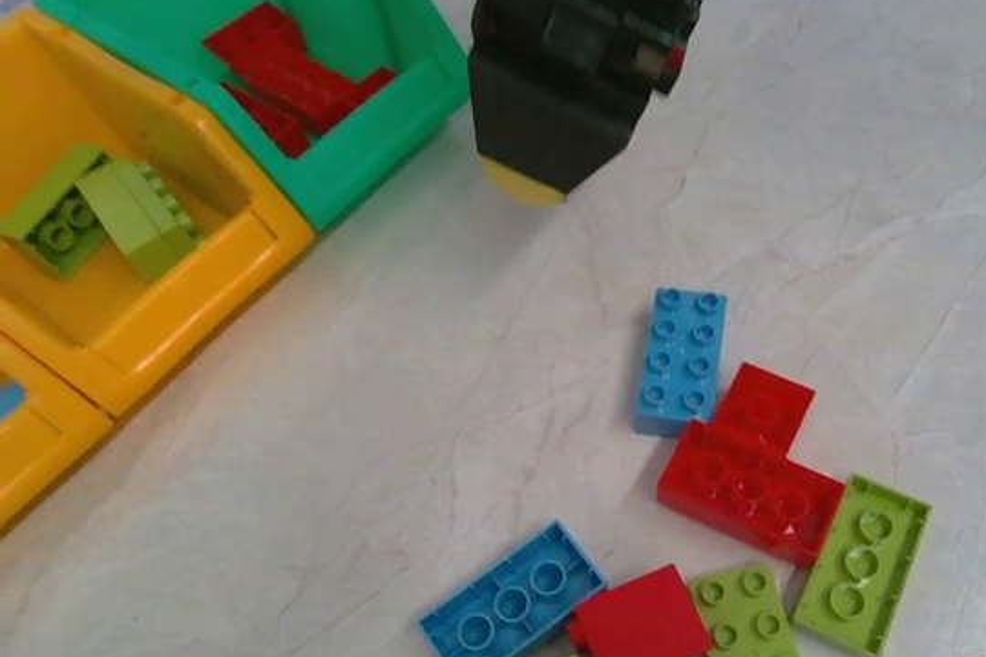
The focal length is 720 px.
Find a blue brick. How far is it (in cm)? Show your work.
Location: (517, 604)
Opposite edges: (486, 573), (539, 644)
Span in the image = √((539 − 486)² + (644 − 573)²) = 89 px
True span ≈ 3.3 cm
Distance from the camera = focal length × true span / span in the image = 720 × 3.3 / 89 = 26.7 cm
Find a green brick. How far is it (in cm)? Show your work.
Location: (859, 577)
Opposite edges: (822, 550), (904, 584)
Span in the image = √((904 − 822)² + (584 − 550)²) = 89 px
True span ≈ 3.1 cm
Distance from the camera = focal length × true span / span in the image = 720 × 3.1 / 89 = 25.1 cm
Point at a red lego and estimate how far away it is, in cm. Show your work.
Location: (639, 628)
Opposite edges: (589, 655), (692, 603)
Span in the image = √((692 − 589)² + (655 − 603)²) = 115 px
True span ≈ 3.9 cm
Distance from the camera = focal length × true span / span in the image = 720 × 3.9 / 115 = 24.4 cm
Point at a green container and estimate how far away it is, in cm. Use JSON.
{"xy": [358, 30], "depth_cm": 38.9}
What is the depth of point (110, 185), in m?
0.350
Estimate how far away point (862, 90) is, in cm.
38.6
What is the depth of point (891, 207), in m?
0.350
